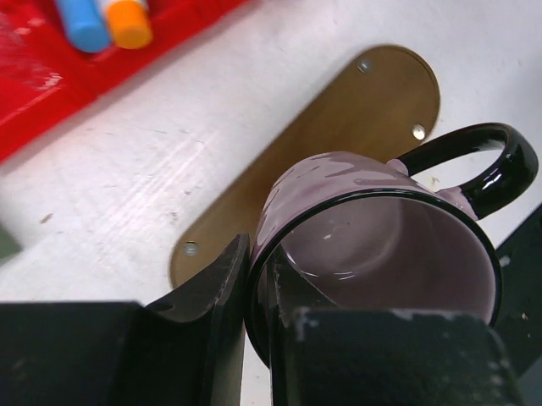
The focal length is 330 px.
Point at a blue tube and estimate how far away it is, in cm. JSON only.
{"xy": [85, 30], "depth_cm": 22.9}
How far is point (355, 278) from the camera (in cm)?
17.9
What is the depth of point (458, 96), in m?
0.33
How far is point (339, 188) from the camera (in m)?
0.11
